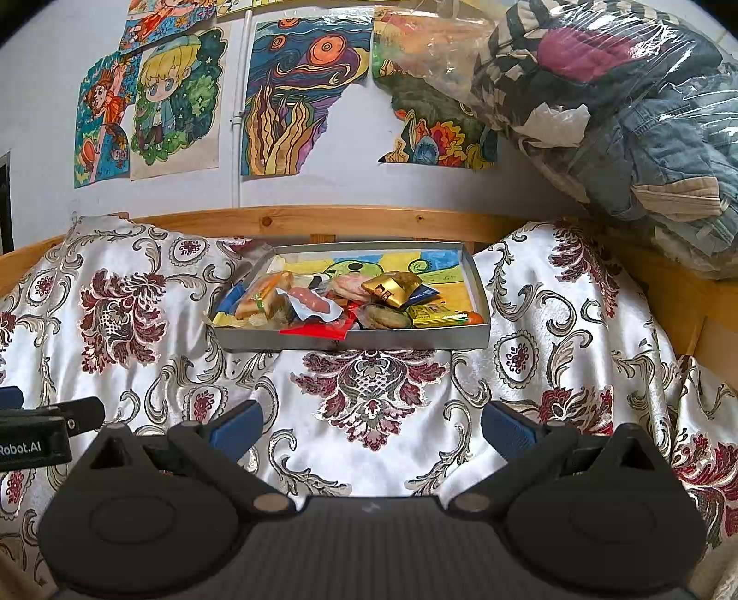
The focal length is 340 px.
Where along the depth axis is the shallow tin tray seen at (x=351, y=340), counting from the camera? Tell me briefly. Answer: The depth is 40.2 cm.
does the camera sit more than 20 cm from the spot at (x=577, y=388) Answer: yes
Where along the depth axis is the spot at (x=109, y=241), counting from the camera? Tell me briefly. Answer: That's 42.2 cm.
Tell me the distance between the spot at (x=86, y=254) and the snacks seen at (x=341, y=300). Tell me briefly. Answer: The distance is about 41.6 cm.
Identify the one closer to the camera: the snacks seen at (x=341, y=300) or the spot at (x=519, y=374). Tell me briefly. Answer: The spot at (x=519, y=374) is closer to the camera.
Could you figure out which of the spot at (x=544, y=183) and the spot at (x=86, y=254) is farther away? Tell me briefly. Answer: The spot at (x=544, y=183) is farther.
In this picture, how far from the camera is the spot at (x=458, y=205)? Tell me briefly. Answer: About 65.1 cm.
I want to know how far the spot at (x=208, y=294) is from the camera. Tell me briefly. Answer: Close to 46.9 cm.
